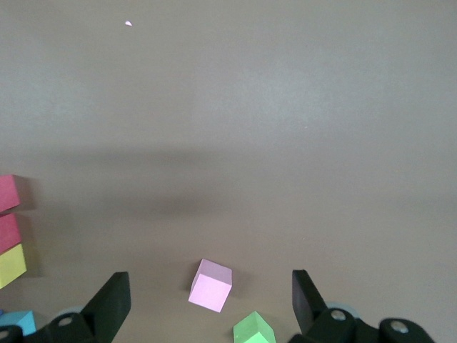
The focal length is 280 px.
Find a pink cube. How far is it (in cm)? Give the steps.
Location: (210, 286)
Endpoints: (203, 306), (219, 265)
Size in the image = sqrt((219 - 203)^2 + (306 - 265)^2) = 44 px
Real size: about 7.8 cm
Distance = focal length * real size / size in the image = 280 * 7.8 / 44 = 49.6 cm
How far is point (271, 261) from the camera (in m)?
0.544
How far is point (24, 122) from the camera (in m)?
0.499
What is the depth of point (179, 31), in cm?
46.9
